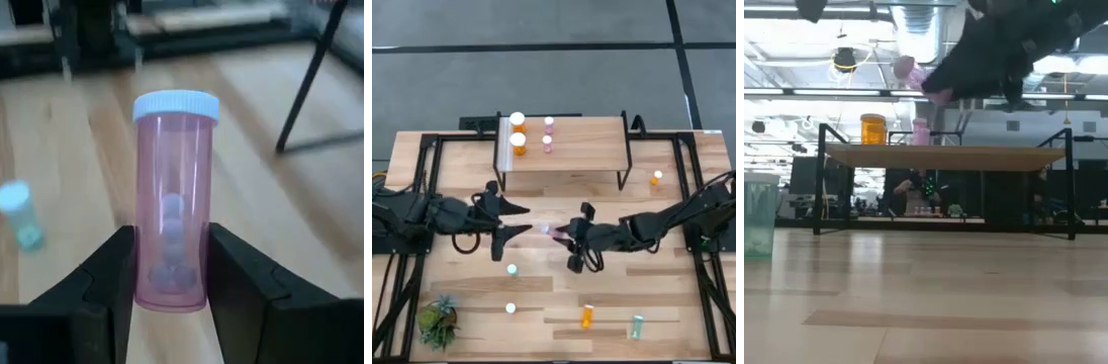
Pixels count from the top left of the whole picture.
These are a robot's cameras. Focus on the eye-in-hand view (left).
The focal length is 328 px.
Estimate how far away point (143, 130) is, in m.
0.099
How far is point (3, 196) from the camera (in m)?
0.246
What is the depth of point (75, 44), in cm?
48.7
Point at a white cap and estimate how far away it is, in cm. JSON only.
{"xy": [176, 103], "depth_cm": 9.1}
